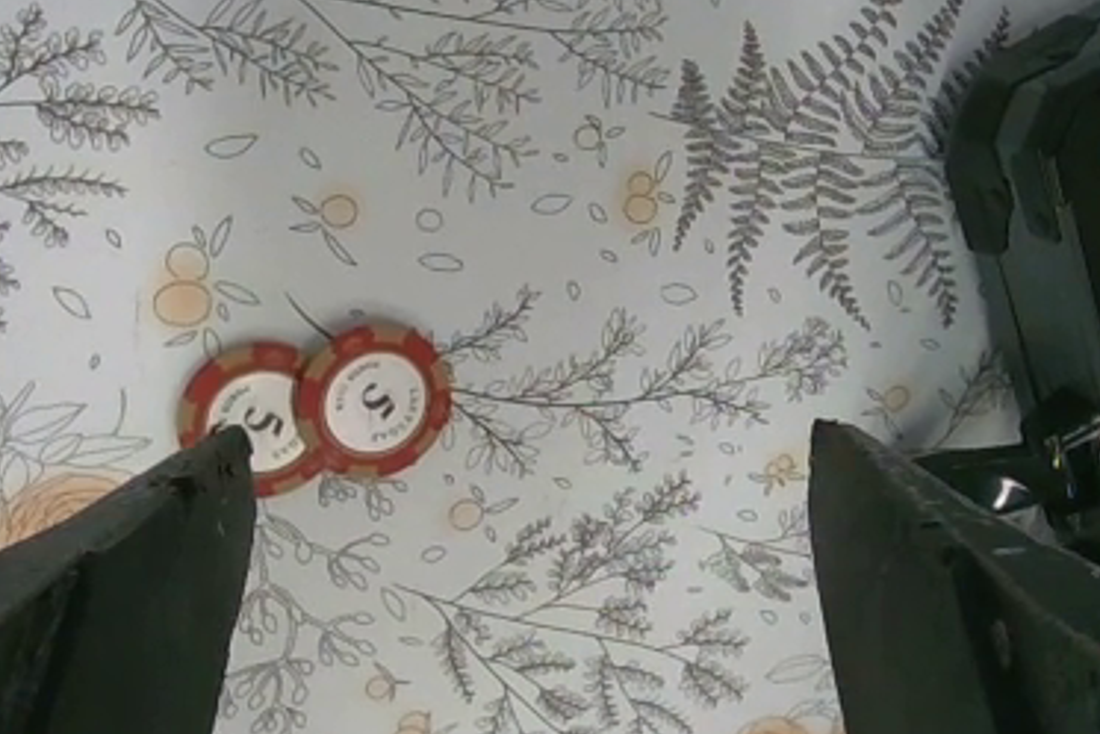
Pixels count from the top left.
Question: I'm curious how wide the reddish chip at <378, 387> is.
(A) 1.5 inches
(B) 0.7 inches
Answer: (A)

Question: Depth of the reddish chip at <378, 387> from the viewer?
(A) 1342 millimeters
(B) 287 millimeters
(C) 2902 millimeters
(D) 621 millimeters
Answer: (B)

